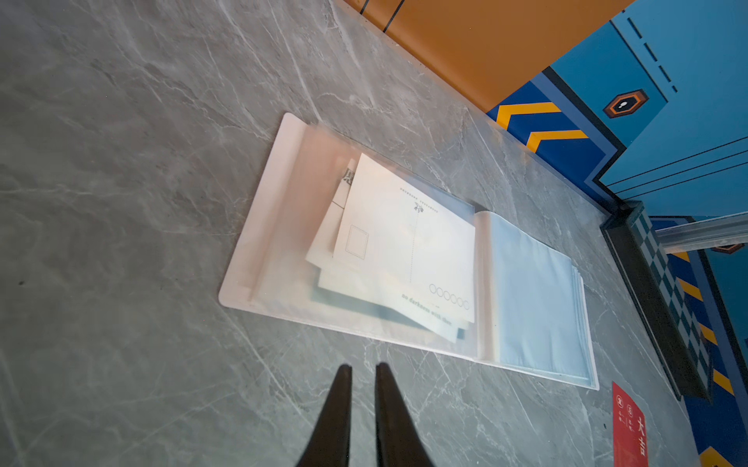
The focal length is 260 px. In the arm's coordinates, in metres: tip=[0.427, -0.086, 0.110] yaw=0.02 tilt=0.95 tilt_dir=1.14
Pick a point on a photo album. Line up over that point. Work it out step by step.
Photo album: pixel (364, 255)
Going straight down, the gripper lands at: (292, 357)
Gap right in the picture ≈ 0.041 m
Gap up in the picture ≈ 0.065 m
Picture right, in the arm's axes = (cos(yaw), sin(yaw)) = (cos(0.02), sin(0.02)) = (1.000, 0.020)
Picture up, in the arm's axes = (-sin(yaw), cos(yaw)) = (-0.020, 1.000)
Move = gap right × picture right + gap up × picture up = 0.041 × (1.000, 0.020) + 0.065 × (-0.020, 1.000) = (0.040, 0.066) m
Goal = tip + move = (0.427, -0.086) + (0.040, 0.066) = (0.467, -0.020) m
Distance to move = √(0.040² + 0.066²) = 0.077 m
Lined up before the move (within 0.02 m)? 0.077 ≥ 0.02, so no
